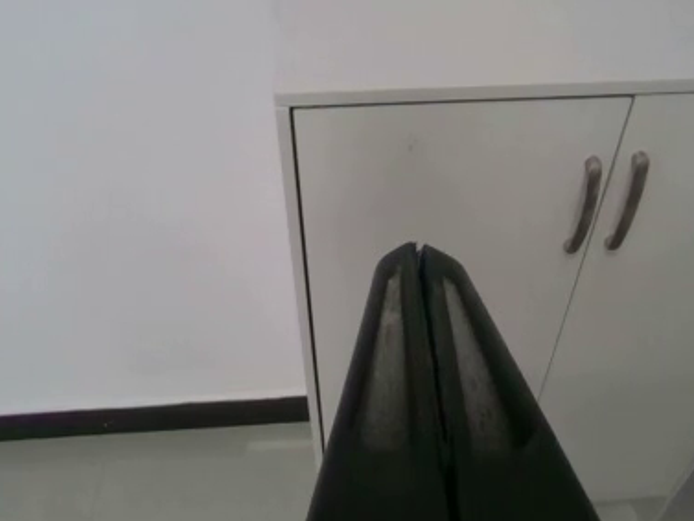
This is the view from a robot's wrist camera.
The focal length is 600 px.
depth reading for point (x=521, y=266)	0.517 metres
camera distance difference point (x=57, y=126) vs point (x=665, y=59)	0.268 metres
distant one of point (x=291, y=61), point (x=127, y=304)	Point (x=127, y=304)
depth of point (x=227, y=179)	0.762 metres
distance from camera to point (x=420, y=216)	0.469 metres
Distance (point (x=127, y=304), point (x=291, y=61))	0.571 metres
